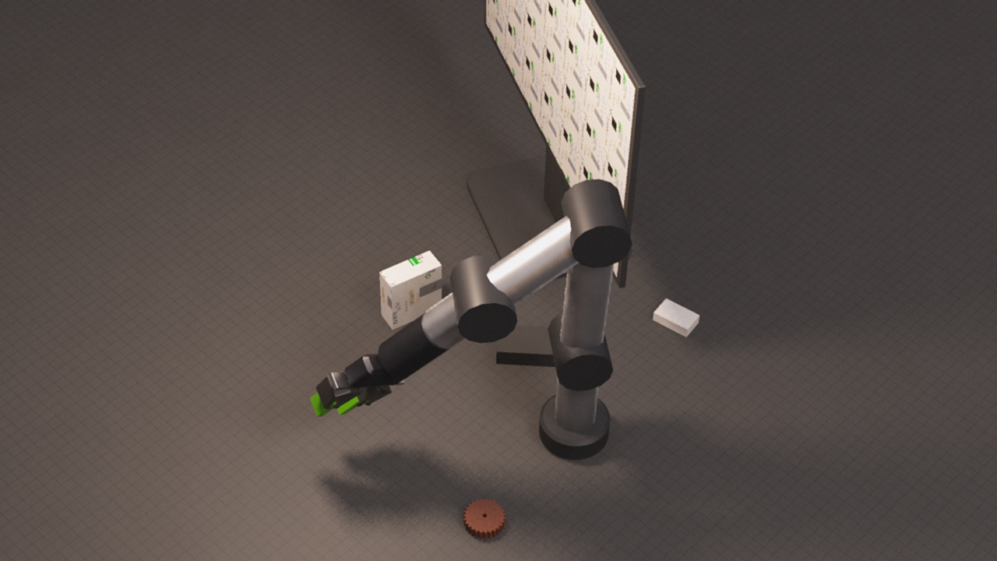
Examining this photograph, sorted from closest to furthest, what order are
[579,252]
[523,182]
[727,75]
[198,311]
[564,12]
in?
[579,252]
[564,12]
[198,311]
[523,182]
[727,75]

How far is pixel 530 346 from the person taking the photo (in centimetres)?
226.4

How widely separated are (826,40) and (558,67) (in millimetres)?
658

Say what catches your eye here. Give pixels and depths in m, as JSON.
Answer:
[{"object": "block", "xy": [676, 317], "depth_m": 2.309}, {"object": "gear", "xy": [484, 519], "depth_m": 2.097}]

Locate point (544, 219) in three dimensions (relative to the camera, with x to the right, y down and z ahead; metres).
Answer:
(0.062, -0.082, 2.435)

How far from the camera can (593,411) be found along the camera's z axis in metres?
2.144

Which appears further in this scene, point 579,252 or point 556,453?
point 556,453

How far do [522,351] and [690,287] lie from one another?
260 mm

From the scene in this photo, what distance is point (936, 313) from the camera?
234.4cm

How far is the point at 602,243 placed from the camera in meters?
1.905

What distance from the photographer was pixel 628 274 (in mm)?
2382

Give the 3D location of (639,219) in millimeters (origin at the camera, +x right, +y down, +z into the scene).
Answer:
(191, -83, 2452)

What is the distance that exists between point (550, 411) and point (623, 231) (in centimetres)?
35.9

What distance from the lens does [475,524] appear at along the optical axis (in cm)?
209.1

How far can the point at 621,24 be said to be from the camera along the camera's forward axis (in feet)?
8.959

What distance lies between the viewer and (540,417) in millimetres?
2177

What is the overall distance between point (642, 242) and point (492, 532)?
1.695 feet

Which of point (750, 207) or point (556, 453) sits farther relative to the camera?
point (750, 207)
